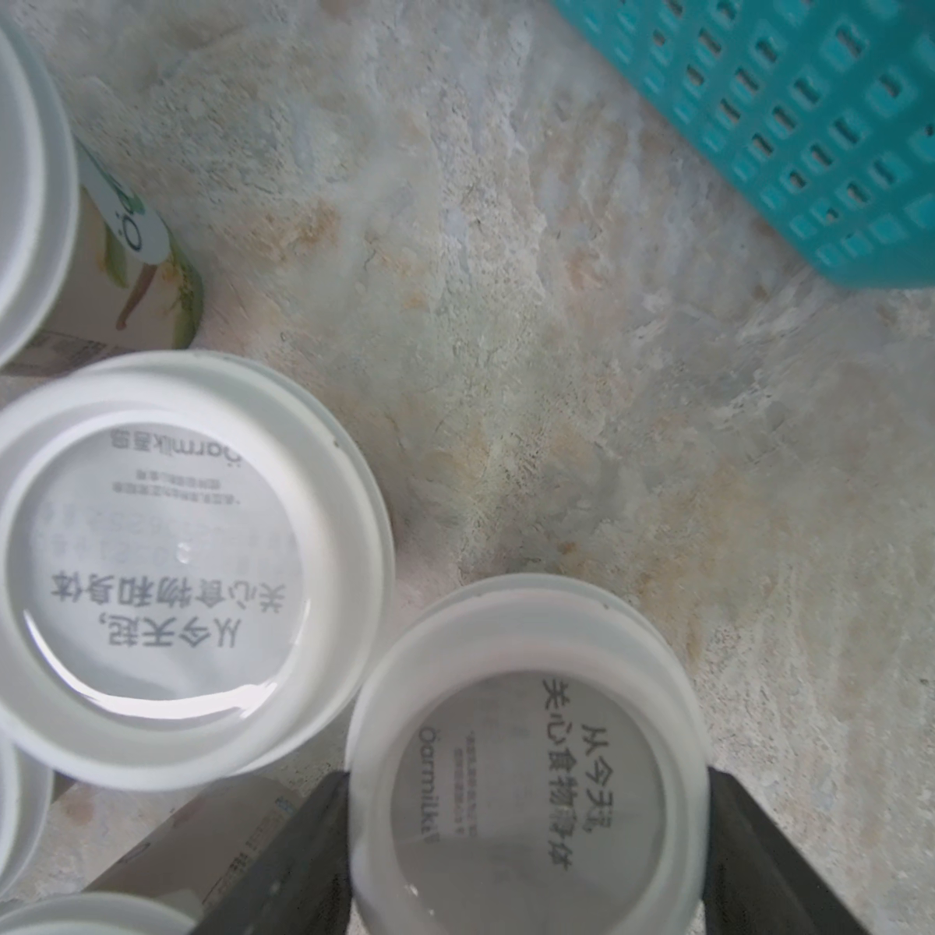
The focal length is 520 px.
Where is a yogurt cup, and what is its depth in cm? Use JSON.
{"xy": [514, 818], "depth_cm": 9.2}
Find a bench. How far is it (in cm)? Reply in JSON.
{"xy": [852, 568], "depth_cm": 16.9}
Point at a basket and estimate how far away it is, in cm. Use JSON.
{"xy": [933, 161], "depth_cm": 8.8}
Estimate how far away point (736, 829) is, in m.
0.080
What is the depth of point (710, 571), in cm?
16.8
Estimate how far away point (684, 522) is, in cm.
16.7
